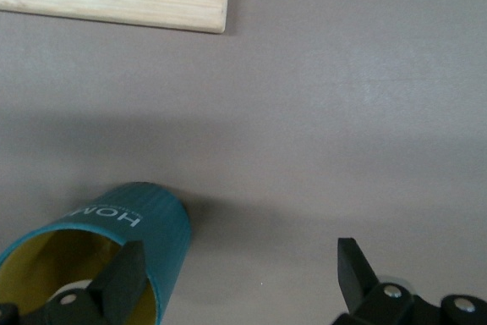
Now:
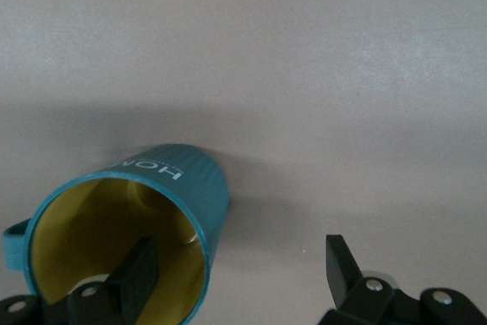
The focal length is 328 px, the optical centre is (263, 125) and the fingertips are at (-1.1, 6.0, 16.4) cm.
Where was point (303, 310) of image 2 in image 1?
out of view
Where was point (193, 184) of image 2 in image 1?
[151, 228]
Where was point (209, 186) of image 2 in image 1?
[168, 228]
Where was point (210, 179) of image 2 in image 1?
[170, 220]
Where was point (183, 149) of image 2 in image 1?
[146, 189]
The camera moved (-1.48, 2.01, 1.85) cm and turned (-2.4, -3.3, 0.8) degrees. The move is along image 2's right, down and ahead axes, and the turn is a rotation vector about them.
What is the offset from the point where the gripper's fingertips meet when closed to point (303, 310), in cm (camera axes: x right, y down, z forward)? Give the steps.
Match in image 1: out of view, so can't triangulate
Depth ≈ 24.2 cm
Right of the camera = (x - centre x) * depth / focal length = (303 - 263) * 24.2 / 328 = 3.0 cm
Down from the camera = (y - centre y) * depth / focal length = (310 - 125) * 24.2 / 328 = 13.6 cm
Offset = (right, down, depth) - fingertips = (3.0, 13.6, 24.2) - (-1.1, 6.0, 16.4) = (4.1, 7.6, 7.8) cm
Between the fingers? no
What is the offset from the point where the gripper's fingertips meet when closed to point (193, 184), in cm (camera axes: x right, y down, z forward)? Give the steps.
Match in image 1: (151, 228)
Lens distortion: small
Without the rotation = (151, 228) rotated by (2.4, 3.3, -0.8) degrees = (174, 213)
Parallax in y = 213 - 184 = 29 px
Pixels from centre = 213 - 125 = 88 px
Depth = (focal length * move down - pixels from centre * move ahead) / parallax = (328 * 2.01 - 88 * 1.85) / 29 = (659.28 - 162.8) / 29 = 496.48 / 29 = 17.1 cm
Right of the camera = (x - centre x) * depth / focal length = (193 - 263) * 17.1 / 328 = -3.6 cm
Down from the camera = (y - centre y) * depth / focal length = (184 - 125) * 17.1 / 328 = 3.1 cm
Offset = (right, down, depth) - fingertips = (-3.6, 3.1, 17.1) - (-1.1, 6.0, 16.4) = (-2.5, -2.9, 0.7) cm
Between the fingers? no
